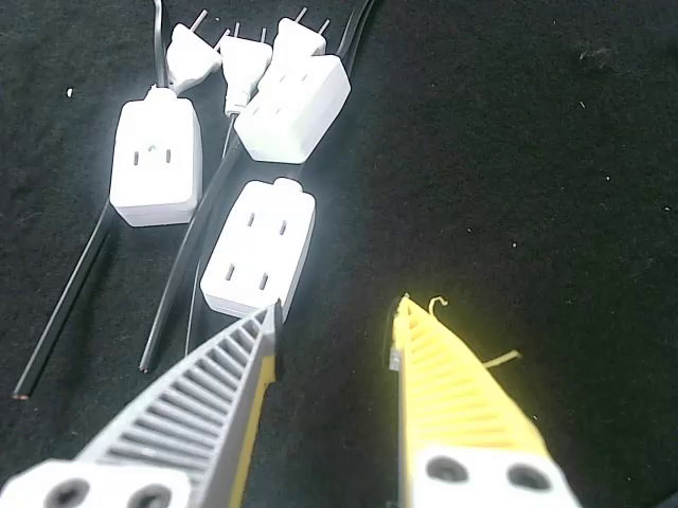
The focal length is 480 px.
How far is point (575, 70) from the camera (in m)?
0.245
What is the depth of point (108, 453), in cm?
7.7
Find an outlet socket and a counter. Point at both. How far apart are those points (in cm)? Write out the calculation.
Outlet socket: at (260, 249), depth ~ 16.4 cm
Counter: at (530, 159), depth ~ 21.7 cm
Offset across the image ~ 12.1 cm
Depth offset = 21.7 - 16.4 = 5.3 cm
Straight-line distance = sqrt(offset across the image**2 + depth offset**2) = sqrt(12.1**2 + 5.3**2) = 13.2 cm
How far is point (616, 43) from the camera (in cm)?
25.6
